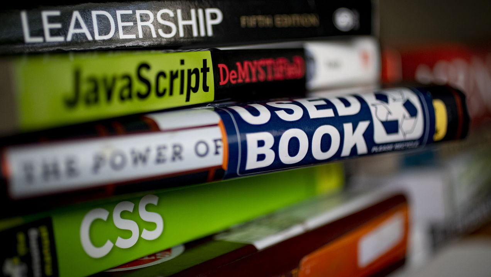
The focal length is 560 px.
the white label at (111, 160) est. width ... 1.6 cm
the white label at (111, 160) depth from viewpoint ... 20.1 cm
